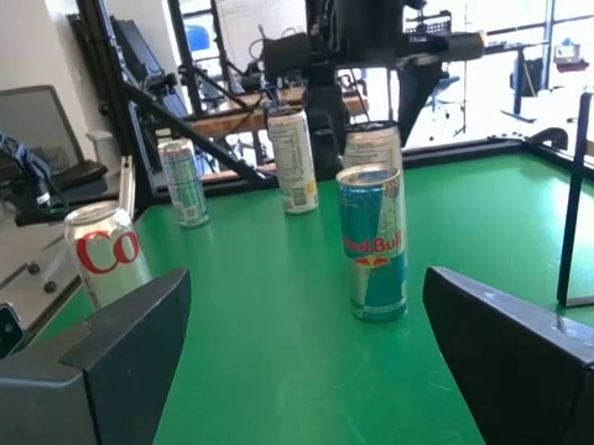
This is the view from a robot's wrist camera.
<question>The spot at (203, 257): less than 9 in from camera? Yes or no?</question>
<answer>No</answer>
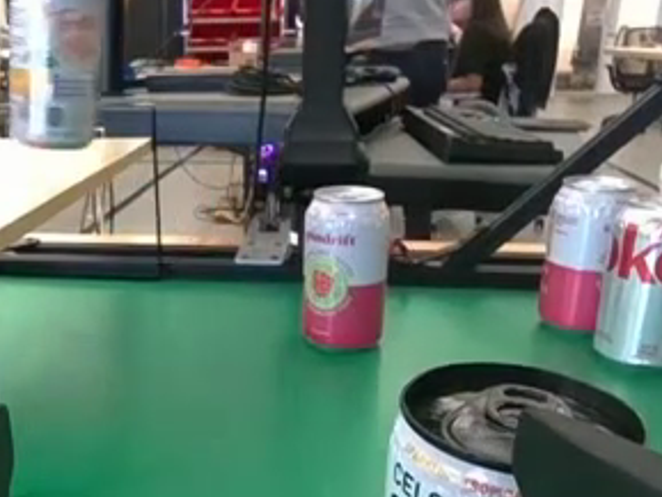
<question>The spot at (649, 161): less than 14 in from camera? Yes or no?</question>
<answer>No</answer>
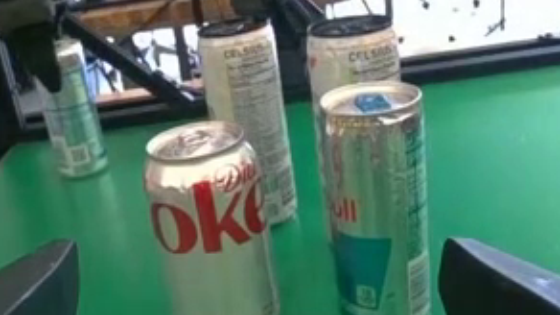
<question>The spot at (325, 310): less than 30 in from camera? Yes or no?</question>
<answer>Yes</answer>
